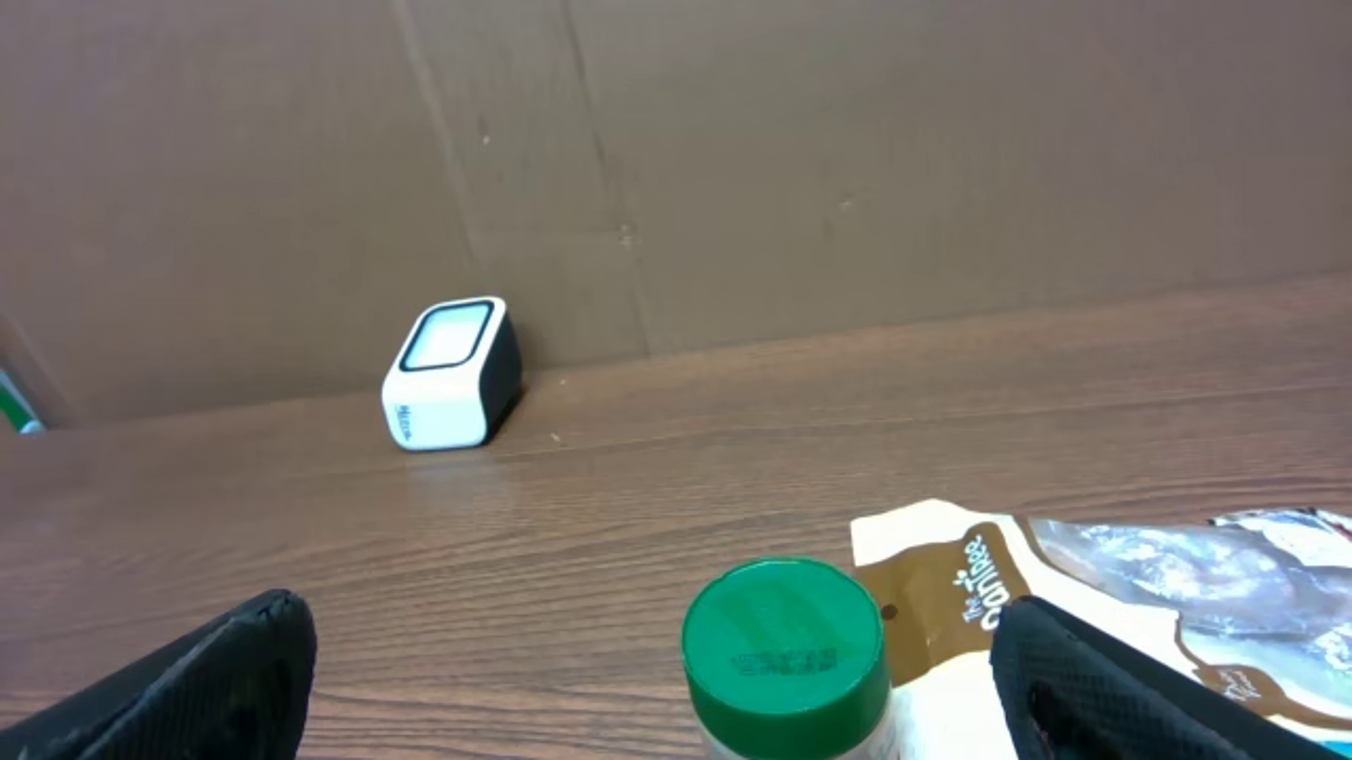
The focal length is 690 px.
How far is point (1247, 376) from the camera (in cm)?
42.9
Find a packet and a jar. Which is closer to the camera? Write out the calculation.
Packet: pixel (1222, 594), depth ≈ 25.5 cm
Jar: pixel (782, 634), depth ≈ 21.9 cm
Compare the depths: 21.9 < 25.5
Answer: jar
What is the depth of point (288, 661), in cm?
8.7
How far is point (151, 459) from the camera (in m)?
0.681
